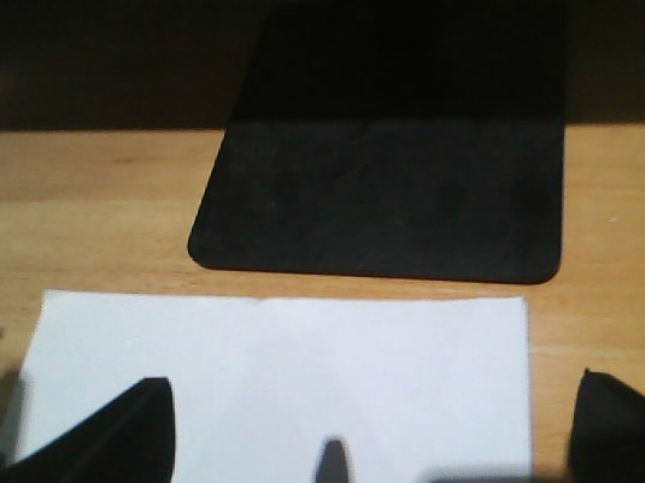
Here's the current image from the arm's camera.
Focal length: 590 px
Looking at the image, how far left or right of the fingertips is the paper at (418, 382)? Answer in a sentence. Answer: The left-right offset of the paper at (418, 382) with respect to the end effector is 19 millimeters to the right.
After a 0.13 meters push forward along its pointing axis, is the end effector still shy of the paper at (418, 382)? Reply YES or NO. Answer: NO.
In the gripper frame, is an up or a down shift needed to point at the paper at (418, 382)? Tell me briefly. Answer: It's down in the gripper's frame.
